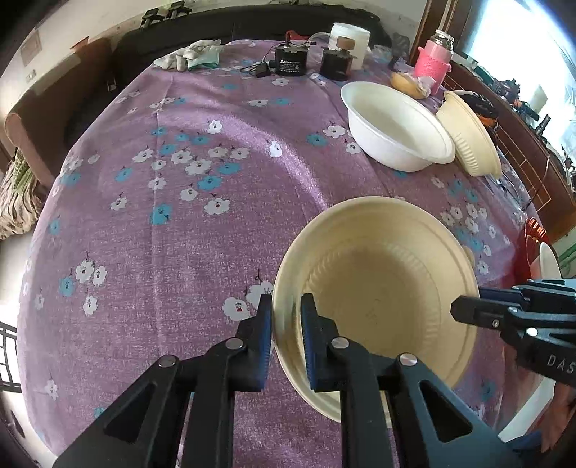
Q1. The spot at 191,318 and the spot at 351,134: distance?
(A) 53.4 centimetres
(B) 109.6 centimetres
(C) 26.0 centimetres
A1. (C) 26.0 centimetres

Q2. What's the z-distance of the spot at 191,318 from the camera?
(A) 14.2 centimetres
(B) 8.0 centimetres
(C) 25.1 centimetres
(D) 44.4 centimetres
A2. (A) 14.2 centimetres

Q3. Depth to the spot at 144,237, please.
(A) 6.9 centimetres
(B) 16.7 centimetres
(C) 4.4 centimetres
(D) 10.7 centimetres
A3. (B) 16.7 centimetres

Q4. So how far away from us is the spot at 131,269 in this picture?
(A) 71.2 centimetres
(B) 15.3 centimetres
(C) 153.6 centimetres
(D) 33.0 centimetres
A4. (B) 15.3 centimetres

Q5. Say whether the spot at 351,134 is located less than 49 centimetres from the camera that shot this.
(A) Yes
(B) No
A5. (A) Yes

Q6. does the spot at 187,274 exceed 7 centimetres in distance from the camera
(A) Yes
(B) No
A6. (A) Yes

